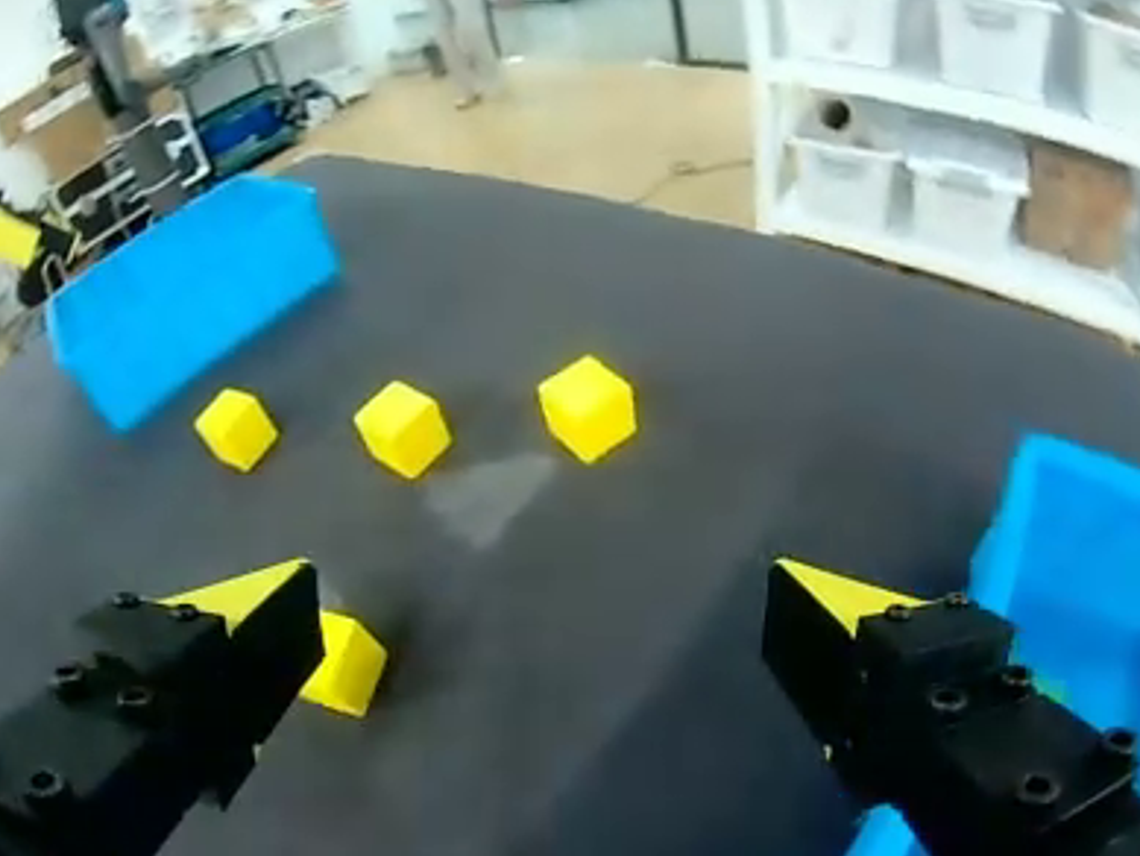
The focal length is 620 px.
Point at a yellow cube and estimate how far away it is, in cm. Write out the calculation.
Position in the image: (587, 403)
Edges: (564, 370), (616, 445)
Apparent span = sqrt((616 - 564)**2 + (445 - 370)**2) = 91 px
Real span ~ 4.1 cm
Depth = focal length * real span / apparent span = 620 * 4.1 / 91 = 27.9 cm
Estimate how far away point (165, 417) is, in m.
0.358
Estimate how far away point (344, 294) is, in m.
0.430
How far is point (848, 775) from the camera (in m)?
0.064
